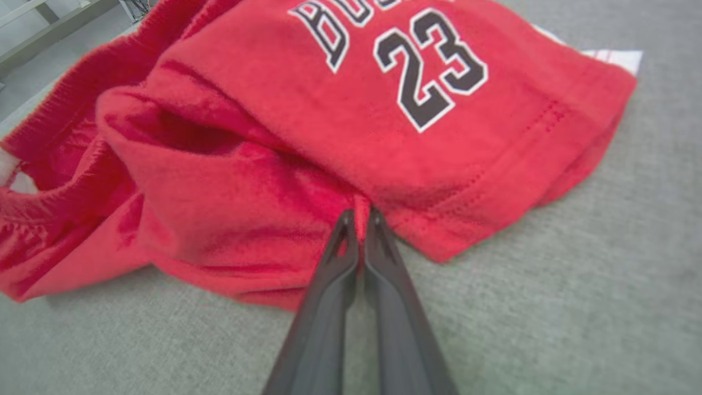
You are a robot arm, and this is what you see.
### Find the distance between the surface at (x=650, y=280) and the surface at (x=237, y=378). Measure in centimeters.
12.9

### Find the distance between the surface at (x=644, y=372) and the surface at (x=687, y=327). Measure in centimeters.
1.8

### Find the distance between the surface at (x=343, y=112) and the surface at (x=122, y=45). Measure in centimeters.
14.4

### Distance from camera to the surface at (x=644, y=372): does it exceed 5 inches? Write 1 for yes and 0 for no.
0

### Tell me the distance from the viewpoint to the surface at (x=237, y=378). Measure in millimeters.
97

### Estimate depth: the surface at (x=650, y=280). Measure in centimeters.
8.0

